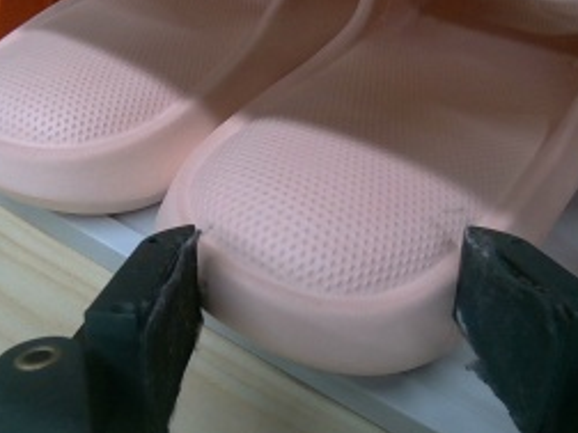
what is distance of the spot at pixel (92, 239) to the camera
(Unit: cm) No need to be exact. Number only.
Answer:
15
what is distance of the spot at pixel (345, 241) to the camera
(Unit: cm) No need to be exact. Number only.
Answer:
11
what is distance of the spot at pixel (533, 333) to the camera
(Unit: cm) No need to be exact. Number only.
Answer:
7
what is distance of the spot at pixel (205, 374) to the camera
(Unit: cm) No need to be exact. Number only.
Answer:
13
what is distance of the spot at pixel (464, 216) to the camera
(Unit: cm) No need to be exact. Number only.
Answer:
10
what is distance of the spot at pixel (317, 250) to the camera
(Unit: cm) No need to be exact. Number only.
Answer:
11
